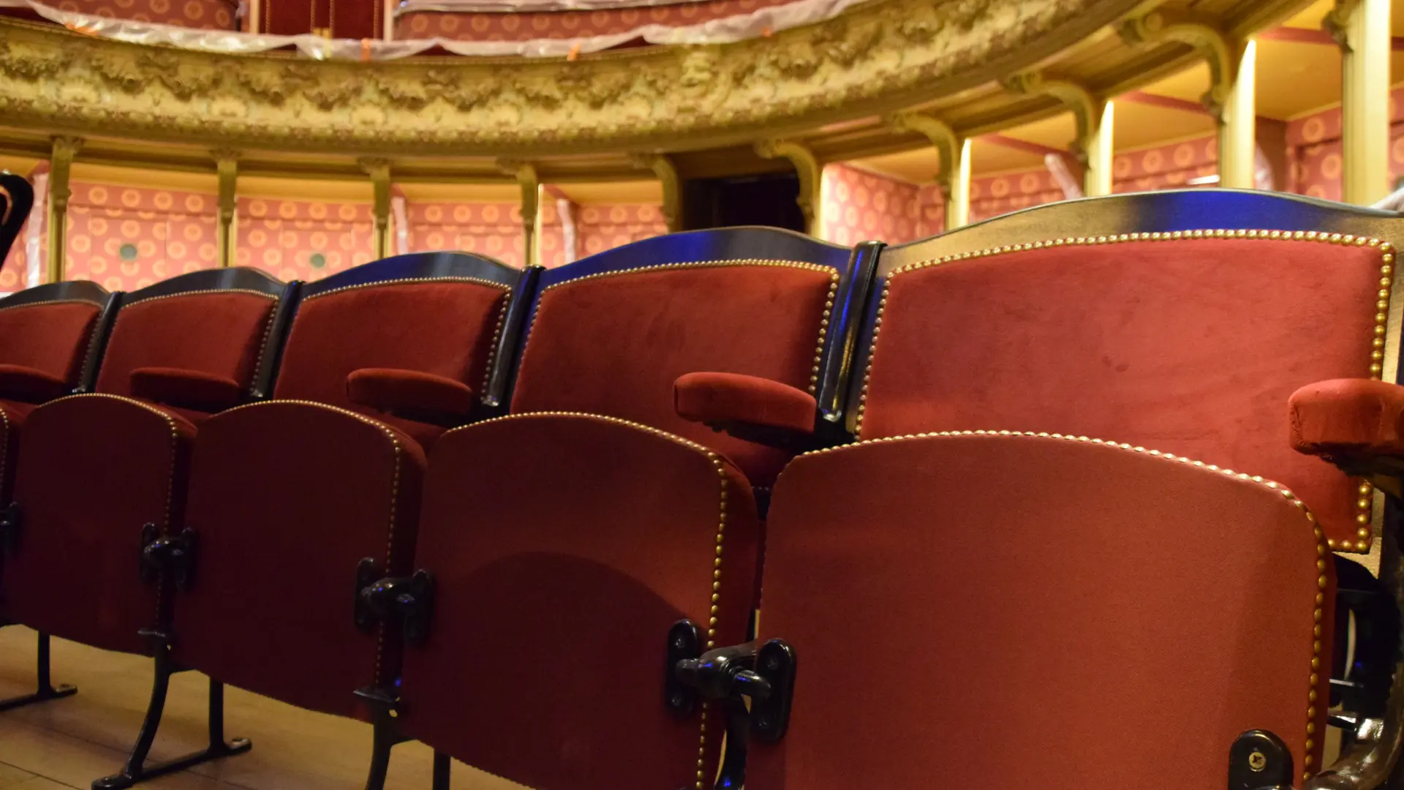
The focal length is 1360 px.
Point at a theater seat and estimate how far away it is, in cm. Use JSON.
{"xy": [333, 477], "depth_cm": 175.9}
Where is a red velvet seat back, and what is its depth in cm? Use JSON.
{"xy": [674, 339], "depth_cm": 188.1}
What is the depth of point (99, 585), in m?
2.016
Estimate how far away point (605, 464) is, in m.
1.490
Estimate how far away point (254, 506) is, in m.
1.838
